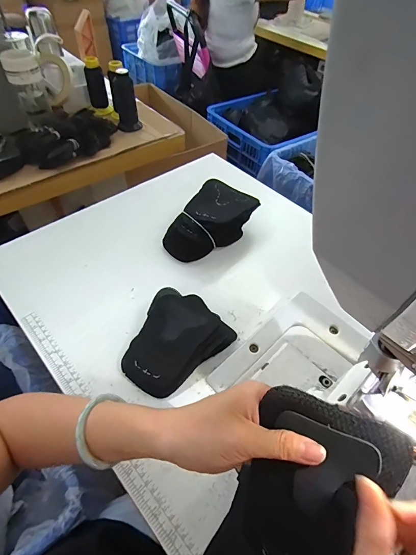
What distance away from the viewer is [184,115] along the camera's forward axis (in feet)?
4.37

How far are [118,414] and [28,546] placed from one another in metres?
0.34

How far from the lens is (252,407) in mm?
231

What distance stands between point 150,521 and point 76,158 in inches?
25.56

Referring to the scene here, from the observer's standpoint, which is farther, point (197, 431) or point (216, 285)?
point (216, 285)

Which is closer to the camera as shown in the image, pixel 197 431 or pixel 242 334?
pixel 197 431

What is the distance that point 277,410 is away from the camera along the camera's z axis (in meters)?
0.23

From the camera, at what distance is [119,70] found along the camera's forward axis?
2.249 feet

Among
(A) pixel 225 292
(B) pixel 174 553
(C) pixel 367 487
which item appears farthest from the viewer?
(A) pixel 225 292

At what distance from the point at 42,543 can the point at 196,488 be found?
0.27 meters

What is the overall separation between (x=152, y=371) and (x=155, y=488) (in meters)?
0.13

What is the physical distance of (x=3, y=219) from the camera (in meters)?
0.77

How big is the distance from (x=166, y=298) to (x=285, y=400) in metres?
0.27

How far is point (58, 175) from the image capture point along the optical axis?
2.163 ft

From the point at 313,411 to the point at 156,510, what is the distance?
0.725 feet

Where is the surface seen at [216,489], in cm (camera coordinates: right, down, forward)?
(0.9, 22.8, 34.3)

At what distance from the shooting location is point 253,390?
0.23 meters

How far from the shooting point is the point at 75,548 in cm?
41.6

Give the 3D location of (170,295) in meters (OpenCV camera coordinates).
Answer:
(-0.056, 0.027, 0.469)

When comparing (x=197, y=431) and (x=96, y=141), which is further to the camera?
(x=96, y=141)

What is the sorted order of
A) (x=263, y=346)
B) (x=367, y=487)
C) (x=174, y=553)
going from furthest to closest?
(x=263, y=346)
(x=174, y=553)
(x=367, y=487)

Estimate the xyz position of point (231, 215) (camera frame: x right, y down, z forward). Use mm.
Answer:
(38, -103, 524)

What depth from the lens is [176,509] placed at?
331mm
